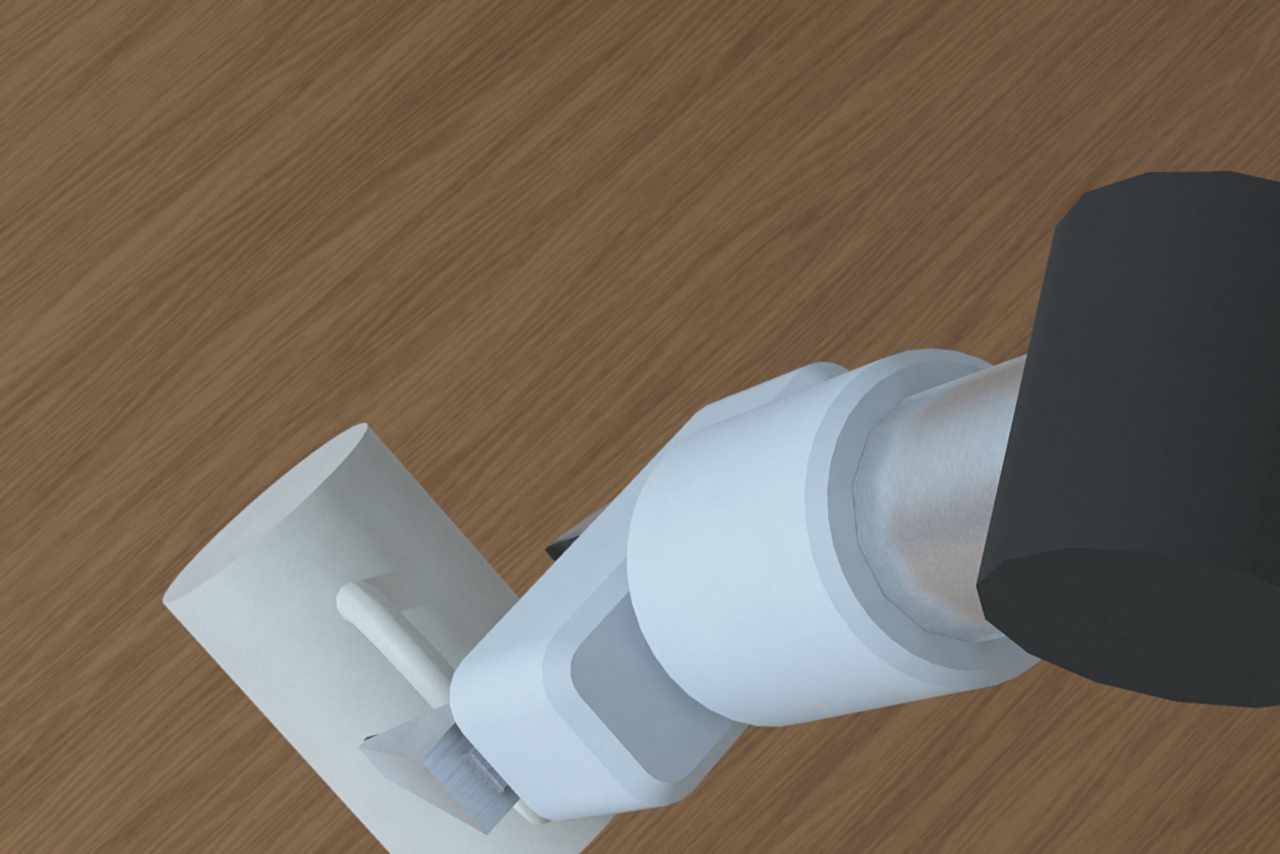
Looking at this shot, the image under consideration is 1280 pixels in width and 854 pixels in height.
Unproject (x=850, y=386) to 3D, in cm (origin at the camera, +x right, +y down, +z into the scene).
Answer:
(3.9, -0.7, 52.9)

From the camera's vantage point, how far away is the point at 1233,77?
187.0 centimetres

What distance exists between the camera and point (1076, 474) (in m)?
0.45

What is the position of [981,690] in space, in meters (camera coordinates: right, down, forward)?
(0.203, 0.156, 1.701)

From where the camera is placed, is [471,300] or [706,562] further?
[471,300]

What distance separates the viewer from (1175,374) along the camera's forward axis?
44.5 cm

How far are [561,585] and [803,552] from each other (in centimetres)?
9.8

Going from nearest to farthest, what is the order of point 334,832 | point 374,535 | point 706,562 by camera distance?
point 706,562, point 374,535, point 334,832

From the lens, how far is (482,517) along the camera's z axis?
174.8 centimetres

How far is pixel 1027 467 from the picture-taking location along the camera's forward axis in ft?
1.49

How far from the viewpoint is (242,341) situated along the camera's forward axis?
1797 millimetres

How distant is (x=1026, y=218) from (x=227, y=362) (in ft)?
1.69

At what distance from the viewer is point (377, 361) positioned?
1.79 meters

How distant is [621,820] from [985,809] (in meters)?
0.21

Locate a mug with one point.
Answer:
(357, 632)

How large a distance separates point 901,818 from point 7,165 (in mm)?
710

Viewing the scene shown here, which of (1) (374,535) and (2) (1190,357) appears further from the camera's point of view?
(1) (374,535)

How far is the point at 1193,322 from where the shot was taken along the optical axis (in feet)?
1.47
